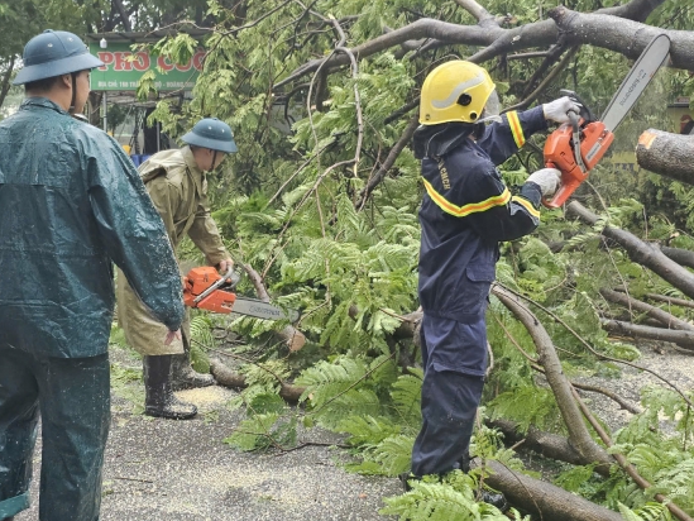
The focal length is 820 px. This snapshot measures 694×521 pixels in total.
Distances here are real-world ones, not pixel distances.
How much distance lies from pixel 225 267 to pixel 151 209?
1.76 metres

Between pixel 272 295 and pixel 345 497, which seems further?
pixel 272 295

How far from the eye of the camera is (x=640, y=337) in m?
5.34

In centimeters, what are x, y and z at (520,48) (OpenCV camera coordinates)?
(97, -118, 454)

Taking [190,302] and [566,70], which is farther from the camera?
[566,70]

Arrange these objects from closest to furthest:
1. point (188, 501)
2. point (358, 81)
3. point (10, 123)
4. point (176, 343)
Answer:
point (10, 123), point (188, 501), point (176, 343), point (358, 81)

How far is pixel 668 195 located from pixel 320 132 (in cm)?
550

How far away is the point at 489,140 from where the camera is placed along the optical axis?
10.2ft

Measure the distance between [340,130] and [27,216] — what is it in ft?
9.26

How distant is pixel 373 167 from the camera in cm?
508

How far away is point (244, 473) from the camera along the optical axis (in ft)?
11.3

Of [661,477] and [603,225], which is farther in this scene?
[603,225]

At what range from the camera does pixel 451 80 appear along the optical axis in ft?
9.42

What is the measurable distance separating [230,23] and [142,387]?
4503mm

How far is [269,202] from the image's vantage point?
5.61 meters

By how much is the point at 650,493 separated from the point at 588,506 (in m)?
0.20

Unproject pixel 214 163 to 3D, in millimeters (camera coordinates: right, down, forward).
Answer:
(-694, -508, 4269)

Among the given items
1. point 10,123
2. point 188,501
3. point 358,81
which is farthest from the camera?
point 358,81

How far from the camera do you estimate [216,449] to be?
3719 mm

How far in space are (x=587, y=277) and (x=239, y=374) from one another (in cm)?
196

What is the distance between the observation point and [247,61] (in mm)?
6663

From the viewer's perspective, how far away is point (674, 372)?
16.0ft

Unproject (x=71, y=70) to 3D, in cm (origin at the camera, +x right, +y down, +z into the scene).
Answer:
(-88, -61, 257)
